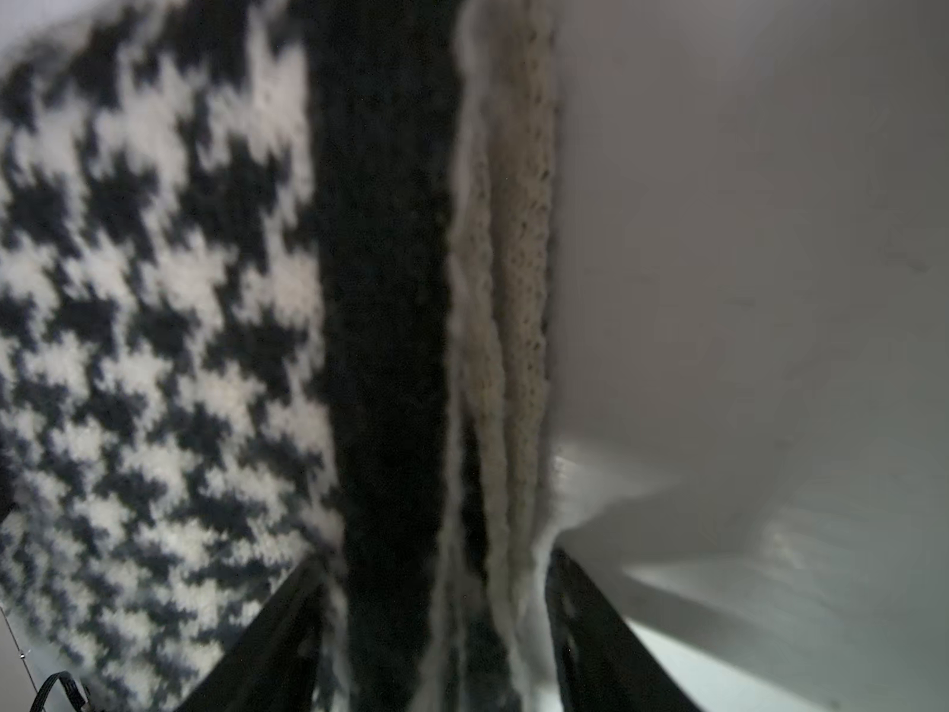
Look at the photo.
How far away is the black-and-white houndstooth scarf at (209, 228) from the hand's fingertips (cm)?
It's 8.5cm.

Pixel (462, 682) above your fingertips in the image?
No.

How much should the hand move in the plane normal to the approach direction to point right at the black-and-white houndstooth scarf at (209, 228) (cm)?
Move the gripper 4.0cm left and 7.5cm up.

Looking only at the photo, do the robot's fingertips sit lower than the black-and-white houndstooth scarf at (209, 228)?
Yes.

